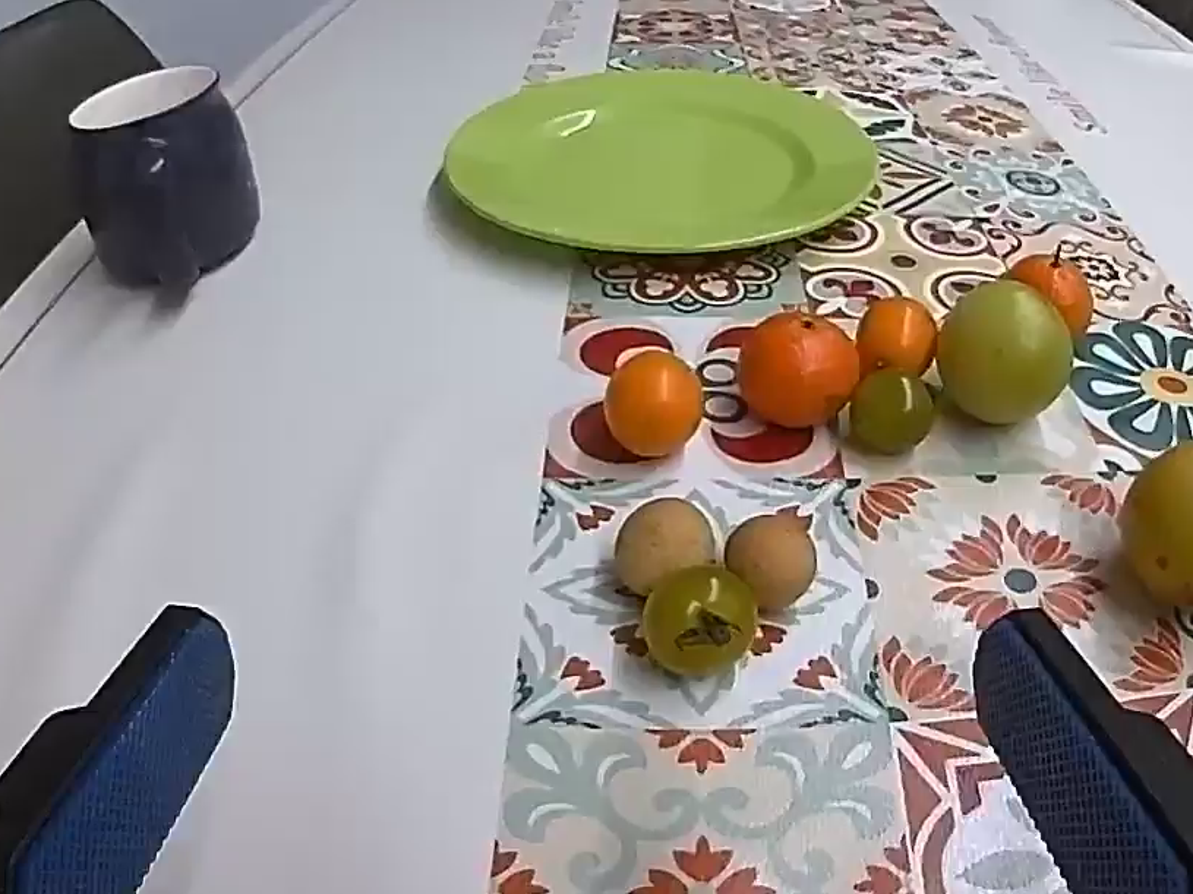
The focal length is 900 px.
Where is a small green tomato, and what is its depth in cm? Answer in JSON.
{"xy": [698, 618], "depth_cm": 21.6}
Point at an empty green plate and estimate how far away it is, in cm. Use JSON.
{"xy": [662, 164], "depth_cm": 46.2}
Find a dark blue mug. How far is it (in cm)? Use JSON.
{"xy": [164, 174], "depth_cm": 34.8}
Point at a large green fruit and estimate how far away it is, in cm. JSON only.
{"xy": [1003, 350], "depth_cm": 27.8}
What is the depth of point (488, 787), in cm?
20.4
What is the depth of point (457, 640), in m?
0.240
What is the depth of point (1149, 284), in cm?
37.4
